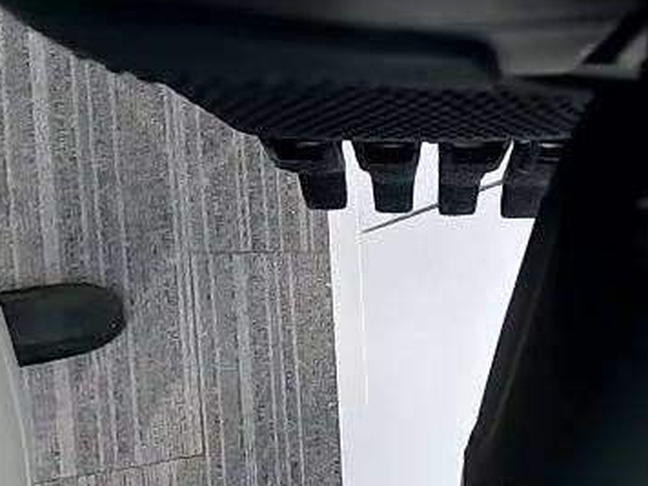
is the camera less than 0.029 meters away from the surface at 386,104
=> no
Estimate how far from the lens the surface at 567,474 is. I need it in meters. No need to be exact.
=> ~0.04 meters
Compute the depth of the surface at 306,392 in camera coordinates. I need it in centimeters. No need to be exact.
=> ~61 centimeters
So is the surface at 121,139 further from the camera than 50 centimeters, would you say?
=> yes
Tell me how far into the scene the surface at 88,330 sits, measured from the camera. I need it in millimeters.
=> ~557 millimeters
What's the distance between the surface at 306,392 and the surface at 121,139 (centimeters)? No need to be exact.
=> ~32 centimeters
